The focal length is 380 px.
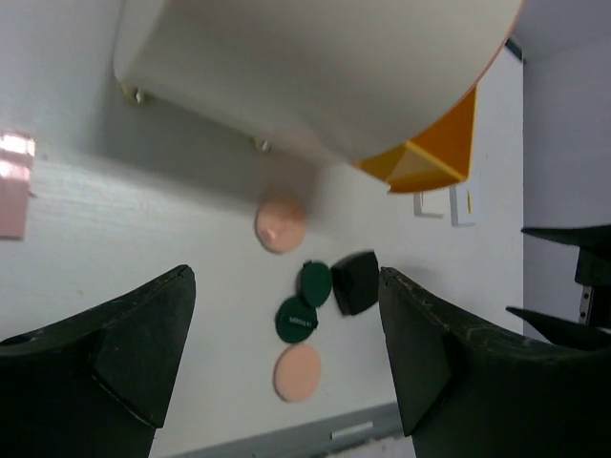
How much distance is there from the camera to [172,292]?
4.86 inches

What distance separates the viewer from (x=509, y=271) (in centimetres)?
73.9

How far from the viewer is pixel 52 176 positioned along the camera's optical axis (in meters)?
0.277

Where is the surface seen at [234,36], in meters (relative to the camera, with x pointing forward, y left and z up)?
(0.181, 0.031, 0.095)

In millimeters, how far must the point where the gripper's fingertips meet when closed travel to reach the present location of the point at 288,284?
260

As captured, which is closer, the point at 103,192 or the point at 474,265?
the point at 103,192

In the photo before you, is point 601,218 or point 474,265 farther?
point 601,218

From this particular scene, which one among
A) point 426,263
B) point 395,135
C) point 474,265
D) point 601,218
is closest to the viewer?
point 395,135

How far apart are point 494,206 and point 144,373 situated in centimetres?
74.0

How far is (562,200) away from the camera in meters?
0.785

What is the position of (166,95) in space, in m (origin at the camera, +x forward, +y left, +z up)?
(0.248, 0.088, 0.091)

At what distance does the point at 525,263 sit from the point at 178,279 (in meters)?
0.884

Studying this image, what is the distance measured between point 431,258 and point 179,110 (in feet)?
1.366

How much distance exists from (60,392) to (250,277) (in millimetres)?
312

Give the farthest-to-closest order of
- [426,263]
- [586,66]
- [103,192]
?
[586,66]
[426,263]
[103,192]

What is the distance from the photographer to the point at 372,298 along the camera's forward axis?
0.459 metres

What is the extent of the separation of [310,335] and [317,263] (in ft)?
0.266

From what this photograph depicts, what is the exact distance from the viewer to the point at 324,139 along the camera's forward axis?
273mm

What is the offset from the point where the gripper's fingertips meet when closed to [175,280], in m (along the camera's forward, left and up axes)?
(-0.024, 0.036, 0.001)

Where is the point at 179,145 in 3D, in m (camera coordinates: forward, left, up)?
(0.338, 0.107, 0.079)

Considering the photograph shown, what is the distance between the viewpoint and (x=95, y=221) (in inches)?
11.56

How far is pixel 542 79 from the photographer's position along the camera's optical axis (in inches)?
33.32

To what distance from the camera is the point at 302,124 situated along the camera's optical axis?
10.12 inches

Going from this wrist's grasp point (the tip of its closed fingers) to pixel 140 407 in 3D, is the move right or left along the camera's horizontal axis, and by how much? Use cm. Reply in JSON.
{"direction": "left", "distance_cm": 3.7}

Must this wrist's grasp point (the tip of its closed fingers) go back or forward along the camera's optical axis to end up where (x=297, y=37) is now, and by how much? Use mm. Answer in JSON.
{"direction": "forward", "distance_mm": 33}

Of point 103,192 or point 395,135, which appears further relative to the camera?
point 103,192

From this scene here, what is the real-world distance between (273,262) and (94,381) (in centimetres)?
31.9
